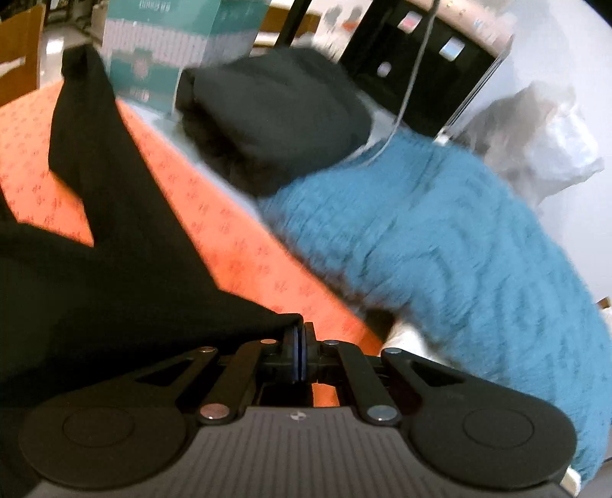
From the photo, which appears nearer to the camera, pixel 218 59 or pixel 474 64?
pixel 218 59

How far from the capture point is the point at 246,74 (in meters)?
0.214

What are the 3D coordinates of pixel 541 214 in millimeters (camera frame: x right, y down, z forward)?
(441, -84, 373)

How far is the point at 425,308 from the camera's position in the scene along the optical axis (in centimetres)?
15.8

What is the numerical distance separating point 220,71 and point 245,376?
0.776ft

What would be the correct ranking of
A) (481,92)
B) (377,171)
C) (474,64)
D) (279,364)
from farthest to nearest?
(481,92) > (474,64) > (377,171) > (279,364)

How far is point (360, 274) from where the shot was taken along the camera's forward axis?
0.187 meters

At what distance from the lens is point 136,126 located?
0.242 m

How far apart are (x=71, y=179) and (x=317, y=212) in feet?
0.682

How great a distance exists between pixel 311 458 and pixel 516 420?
0.047m

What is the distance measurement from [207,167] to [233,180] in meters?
0.036

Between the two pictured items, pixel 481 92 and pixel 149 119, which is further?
pixel 481 92

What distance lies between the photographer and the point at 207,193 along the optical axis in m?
0.230

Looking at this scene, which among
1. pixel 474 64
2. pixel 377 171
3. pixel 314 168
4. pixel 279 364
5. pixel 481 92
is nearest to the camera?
pixel 279 364

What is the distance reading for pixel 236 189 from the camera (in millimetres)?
241

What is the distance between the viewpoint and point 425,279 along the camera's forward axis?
161mm

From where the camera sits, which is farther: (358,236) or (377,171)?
(377,171)

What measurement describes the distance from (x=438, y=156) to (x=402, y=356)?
0.275 m

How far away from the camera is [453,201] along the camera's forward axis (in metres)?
0.209

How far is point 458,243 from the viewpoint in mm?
173

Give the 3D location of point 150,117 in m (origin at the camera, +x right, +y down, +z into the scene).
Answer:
(-0.164, -0.159, 0.258)

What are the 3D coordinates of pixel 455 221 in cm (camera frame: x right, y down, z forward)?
(11.7, -2.9, 18.9)
